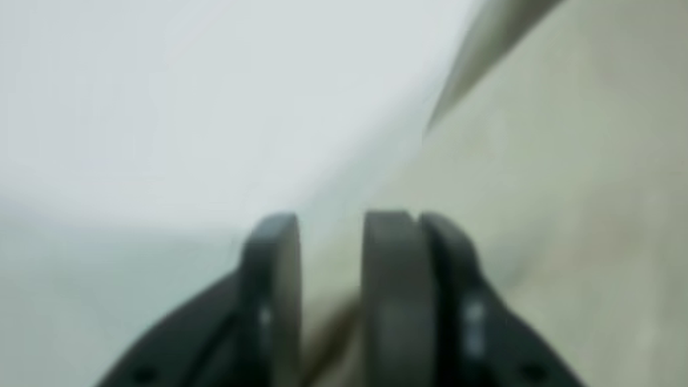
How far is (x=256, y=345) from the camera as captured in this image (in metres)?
0.089

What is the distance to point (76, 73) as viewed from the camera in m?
0.218

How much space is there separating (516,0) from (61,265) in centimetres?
15.2

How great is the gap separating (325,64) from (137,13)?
0.057 meters

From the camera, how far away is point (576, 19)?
0.607 ft

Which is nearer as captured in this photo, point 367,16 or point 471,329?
point 471,329

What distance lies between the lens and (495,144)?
0.186 meters

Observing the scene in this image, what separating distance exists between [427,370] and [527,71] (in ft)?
0.380

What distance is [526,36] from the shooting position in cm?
18.8

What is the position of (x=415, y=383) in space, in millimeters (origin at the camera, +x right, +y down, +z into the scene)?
(9, 24, 90)

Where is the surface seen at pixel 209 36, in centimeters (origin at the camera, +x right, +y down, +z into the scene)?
(-3.7, -4.2, 20.7)

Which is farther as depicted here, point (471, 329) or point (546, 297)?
point (546, 297)

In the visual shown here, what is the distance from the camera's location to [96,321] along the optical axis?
0.221 meters

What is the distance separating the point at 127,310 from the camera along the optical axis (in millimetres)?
218

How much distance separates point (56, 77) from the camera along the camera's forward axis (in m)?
0.220

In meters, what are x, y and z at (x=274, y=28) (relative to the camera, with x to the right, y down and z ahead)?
(-0.018, -0.043, 0.201)

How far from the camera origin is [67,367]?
8.88 inches

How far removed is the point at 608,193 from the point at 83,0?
6.04 inches

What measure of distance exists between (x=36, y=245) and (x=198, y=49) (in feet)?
0.264

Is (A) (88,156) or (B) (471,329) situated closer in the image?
(B) (471,329)

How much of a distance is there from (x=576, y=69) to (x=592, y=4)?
1.6 cm
